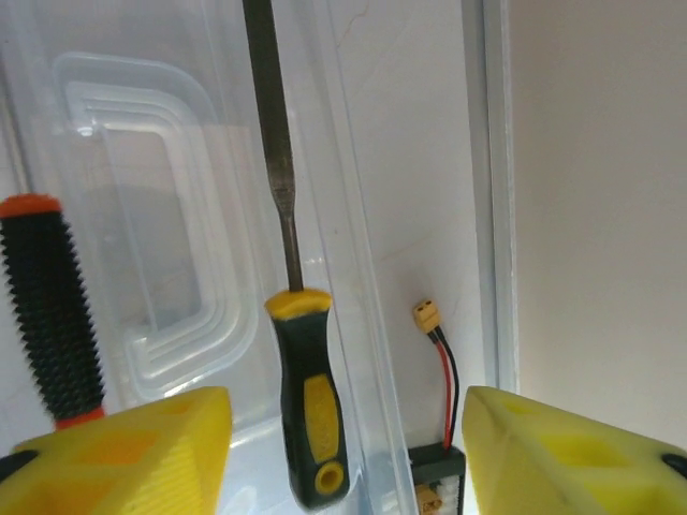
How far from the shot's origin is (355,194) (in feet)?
0.816

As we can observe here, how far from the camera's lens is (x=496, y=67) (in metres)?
0.316

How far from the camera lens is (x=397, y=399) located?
26.9cm

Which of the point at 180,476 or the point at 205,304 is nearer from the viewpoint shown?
the point at 180,476

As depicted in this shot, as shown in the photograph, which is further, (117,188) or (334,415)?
(117,188)

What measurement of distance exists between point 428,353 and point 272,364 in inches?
4.20

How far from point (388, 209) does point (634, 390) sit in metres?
0.216

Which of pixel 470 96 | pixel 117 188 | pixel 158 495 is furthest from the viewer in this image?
pixel 470 96

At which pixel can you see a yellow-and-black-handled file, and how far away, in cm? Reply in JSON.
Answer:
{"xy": [306, 408], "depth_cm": 11.1}

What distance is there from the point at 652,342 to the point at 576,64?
0.657 feet

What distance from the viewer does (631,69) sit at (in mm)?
271

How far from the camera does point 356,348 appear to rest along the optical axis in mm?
254

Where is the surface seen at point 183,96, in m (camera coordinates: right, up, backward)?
(-0.076, 0.078, -0.202)

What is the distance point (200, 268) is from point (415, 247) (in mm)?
132

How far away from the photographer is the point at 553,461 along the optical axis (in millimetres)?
62

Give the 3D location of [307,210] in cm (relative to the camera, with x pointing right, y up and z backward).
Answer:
(-1.9, 2.6, -23.6)

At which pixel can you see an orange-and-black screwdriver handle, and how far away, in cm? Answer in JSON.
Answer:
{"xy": [48, 311], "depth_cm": 8.6}

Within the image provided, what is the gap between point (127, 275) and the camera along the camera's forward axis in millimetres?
196

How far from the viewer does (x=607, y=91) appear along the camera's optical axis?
285 mm
